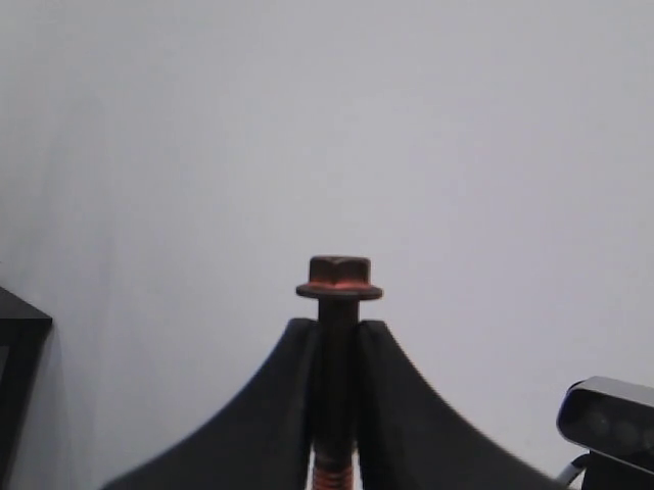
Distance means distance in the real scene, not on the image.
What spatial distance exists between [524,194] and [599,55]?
0.206 metres

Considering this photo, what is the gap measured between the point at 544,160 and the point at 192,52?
2.610 ft

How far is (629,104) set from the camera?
2.164 ft

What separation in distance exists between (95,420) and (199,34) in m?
0.917

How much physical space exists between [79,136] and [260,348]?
812 mm

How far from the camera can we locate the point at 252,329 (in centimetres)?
96.1

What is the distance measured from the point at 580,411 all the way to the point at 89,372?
4.120 feet

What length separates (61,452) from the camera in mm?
1241

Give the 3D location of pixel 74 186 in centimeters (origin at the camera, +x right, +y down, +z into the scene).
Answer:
(-66.8, -9.7, 134.0)

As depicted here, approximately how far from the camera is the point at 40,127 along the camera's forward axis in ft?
4.807

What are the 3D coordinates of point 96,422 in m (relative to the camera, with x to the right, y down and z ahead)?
(-0.536, 0.462, 1.182)

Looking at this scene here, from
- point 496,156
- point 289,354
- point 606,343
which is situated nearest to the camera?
point 289,354

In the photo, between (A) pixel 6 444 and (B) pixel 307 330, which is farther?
(A) pixel 6 444

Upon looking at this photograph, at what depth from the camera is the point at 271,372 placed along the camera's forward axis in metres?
0.092

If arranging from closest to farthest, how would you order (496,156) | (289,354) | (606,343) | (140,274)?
(289,354), (606,343), (496,156), (140,274)

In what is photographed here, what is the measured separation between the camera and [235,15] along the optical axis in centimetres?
107.1

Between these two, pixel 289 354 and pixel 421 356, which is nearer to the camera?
pixel 289 354

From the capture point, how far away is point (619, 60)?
67.1 centimetres

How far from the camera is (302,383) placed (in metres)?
0.093

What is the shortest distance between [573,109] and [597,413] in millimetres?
601

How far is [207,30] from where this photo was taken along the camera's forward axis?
111.3 centimetres

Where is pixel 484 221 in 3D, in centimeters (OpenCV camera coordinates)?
(23.2, -0.3, 74.7)

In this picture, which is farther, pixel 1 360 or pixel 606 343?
pixel 1 360
